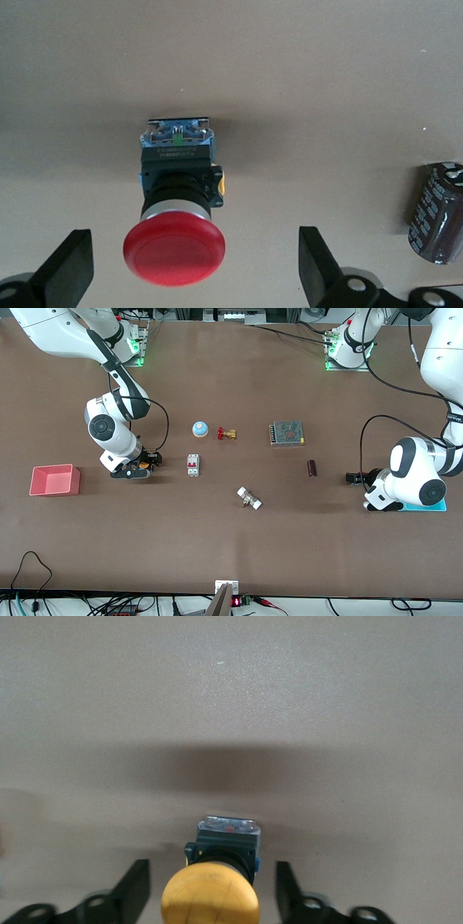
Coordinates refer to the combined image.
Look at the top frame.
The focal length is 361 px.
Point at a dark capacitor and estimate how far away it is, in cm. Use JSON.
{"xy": [447, 213], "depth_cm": 20.8}
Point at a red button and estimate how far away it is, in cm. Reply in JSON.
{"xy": [175, 245], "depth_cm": 12.8}
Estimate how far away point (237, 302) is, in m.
0.278
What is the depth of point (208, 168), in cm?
16.0
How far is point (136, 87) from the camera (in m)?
0.182
